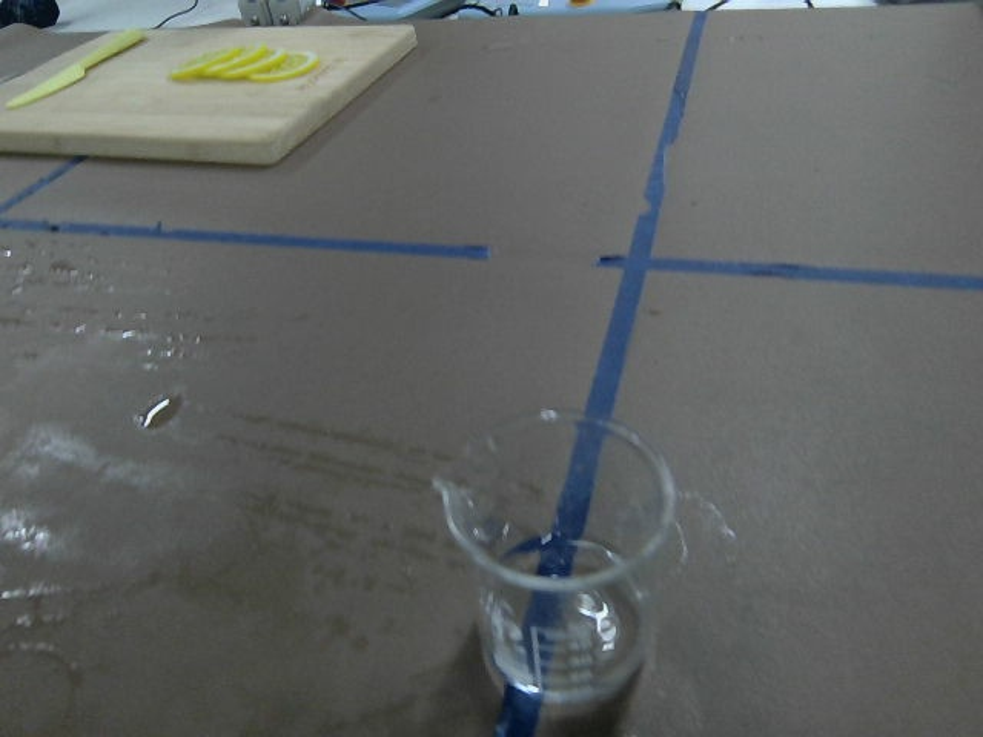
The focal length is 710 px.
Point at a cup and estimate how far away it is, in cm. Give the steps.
Position in the image: (558, 498)
Endpoints: (478, 581), (670, 526)
Apparent span = √((670 − 478)² + (581 − 526)²) = 200 px
Real span ≈ 6.0 cm
Depth = focal length × real span ÷ apparent span = 710 × 6.0 ÷ 200 = 21.3 cm
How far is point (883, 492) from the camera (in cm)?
21.8
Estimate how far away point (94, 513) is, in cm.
24.4
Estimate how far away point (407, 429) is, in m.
0.260
